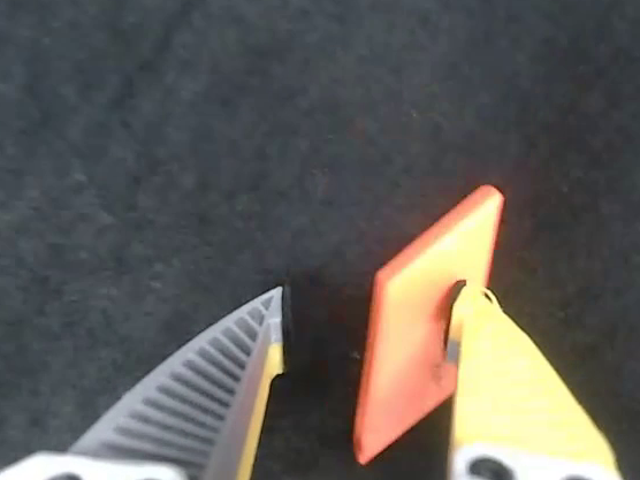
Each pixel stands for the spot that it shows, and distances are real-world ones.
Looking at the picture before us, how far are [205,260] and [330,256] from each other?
2.8 centimetres

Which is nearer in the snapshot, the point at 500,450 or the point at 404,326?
the point at 500,450

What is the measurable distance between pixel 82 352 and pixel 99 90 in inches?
2.27

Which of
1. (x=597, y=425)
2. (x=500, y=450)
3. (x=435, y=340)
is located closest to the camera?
(x=500, y=450)

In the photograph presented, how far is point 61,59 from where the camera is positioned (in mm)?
101

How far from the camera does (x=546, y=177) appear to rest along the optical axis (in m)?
0.12

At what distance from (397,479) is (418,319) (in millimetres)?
49

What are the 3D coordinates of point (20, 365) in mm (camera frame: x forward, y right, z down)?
(117, -67, 28)

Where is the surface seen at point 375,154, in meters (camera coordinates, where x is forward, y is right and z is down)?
(0.116, 0.012, -0.019)

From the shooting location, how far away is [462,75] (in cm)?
11.3

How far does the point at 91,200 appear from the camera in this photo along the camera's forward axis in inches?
4.31

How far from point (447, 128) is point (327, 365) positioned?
6.3 cm

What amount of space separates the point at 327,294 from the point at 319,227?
1.6 centimetres

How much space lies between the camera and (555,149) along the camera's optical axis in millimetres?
121

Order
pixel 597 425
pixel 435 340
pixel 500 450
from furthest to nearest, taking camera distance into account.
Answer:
1. pixel 597 425
2. pixel 435 340
3. pixel 500 450

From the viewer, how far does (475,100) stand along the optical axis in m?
0.12

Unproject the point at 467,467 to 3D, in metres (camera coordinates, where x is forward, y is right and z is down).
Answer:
(0.075, 0.021, 0.032)

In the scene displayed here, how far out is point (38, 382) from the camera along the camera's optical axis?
119 mm

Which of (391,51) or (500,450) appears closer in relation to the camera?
(500,450)

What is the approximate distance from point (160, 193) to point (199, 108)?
20 millimetres

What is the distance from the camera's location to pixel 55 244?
0.11 m

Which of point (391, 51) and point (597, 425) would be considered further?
point (597, 425)

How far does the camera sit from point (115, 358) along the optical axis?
0.12 meters
